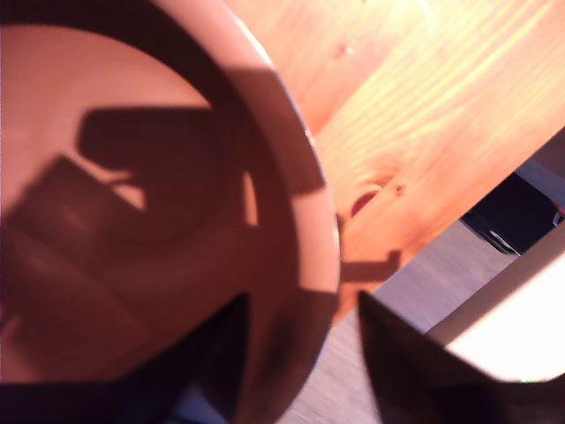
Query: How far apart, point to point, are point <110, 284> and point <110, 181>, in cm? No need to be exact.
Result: roughly 5 centimetres
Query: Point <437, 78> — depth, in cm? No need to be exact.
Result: roughly 18 centimetres
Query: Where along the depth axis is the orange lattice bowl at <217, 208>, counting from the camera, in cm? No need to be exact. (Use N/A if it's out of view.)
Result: N/A
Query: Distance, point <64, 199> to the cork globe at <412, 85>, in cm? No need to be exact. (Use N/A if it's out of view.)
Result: N/A
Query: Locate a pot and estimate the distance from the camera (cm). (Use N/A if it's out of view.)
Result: <168, 221>, 19 centimetres
